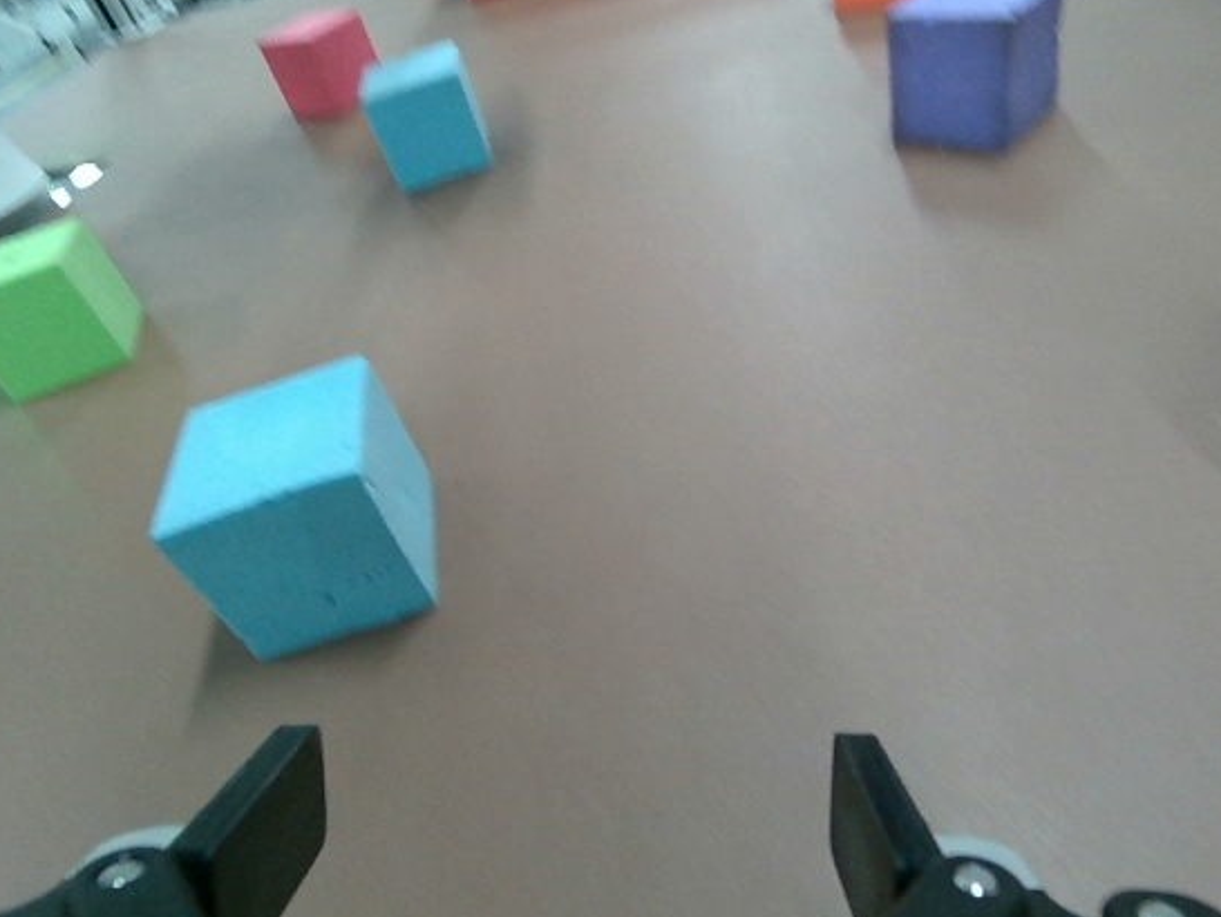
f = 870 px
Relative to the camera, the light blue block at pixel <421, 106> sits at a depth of 20 inches.
